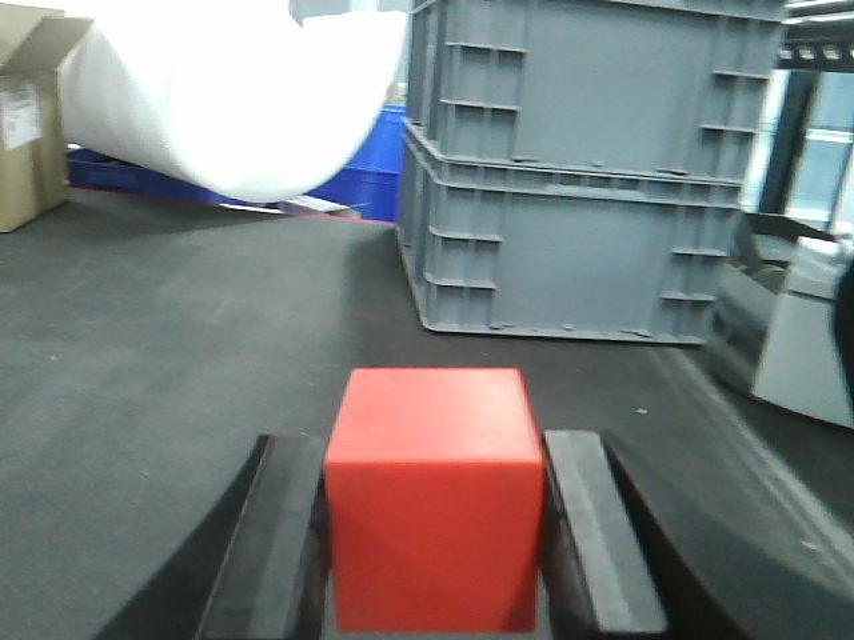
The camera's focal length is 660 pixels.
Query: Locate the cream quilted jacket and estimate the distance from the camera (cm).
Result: can't see any cream quilted jacket
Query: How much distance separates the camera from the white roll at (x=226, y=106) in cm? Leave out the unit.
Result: 118.0
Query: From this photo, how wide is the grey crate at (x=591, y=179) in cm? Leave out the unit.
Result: 21.7
